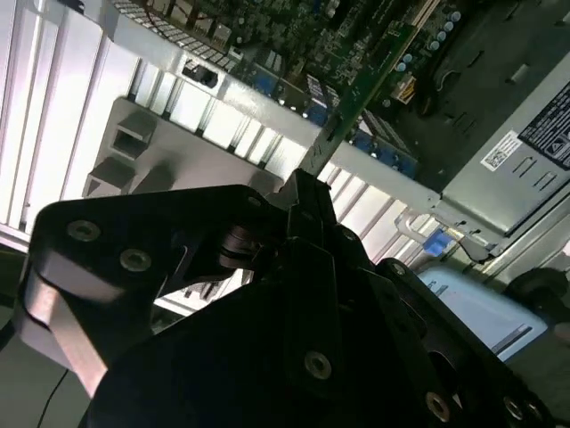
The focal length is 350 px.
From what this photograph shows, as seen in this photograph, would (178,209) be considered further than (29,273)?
Yes

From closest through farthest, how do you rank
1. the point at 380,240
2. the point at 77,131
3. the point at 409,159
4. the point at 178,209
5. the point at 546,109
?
the point at 178,209 → the point at 546,109 → the point at 409,159 → the point at 77,131 → the point at 380,240

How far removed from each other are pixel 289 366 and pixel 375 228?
409mm

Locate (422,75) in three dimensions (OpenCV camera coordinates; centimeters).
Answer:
(13.1, -12.8, 33.0)

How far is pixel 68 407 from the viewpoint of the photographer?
4.814 ft

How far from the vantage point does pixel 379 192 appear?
0.427 metres

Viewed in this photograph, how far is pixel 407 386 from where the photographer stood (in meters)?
0.069

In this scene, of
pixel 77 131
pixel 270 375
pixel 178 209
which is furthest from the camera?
pixel 77 131

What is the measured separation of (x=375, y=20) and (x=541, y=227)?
33.6cm

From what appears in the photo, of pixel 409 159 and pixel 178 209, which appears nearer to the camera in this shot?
pixel 178 209

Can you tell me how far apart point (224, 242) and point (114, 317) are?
44 mm

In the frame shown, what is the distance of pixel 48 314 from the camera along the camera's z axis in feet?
0.245

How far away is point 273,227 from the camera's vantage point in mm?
119

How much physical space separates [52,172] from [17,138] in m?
0.051

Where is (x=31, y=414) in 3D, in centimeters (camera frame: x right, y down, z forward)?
(-105.0, 84.4, 145.5)

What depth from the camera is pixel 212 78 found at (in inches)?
7.97

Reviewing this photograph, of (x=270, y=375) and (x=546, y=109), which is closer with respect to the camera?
(x=270, y=375)

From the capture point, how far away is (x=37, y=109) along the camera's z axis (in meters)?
0.385

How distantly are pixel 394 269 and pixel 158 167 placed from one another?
351mm

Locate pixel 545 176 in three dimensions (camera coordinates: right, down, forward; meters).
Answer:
(0.174, -0.023, 0.232)

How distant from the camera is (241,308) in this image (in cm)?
7.8

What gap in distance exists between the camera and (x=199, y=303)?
1.756 ft
